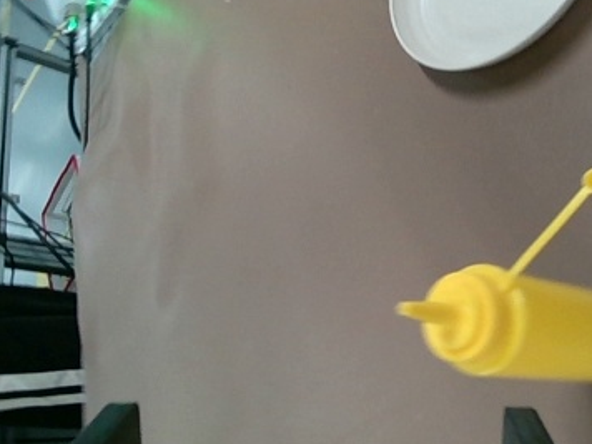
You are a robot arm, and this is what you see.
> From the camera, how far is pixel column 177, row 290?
~77.3 cm.
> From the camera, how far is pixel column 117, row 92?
~107.1 cm.
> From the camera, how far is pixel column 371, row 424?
~48.9 cm.
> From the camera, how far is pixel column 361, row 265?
~53.3 cm.
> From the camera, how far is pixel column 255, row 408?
~60.8 cm.
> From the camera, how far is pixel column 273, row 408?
~58.8 cm.
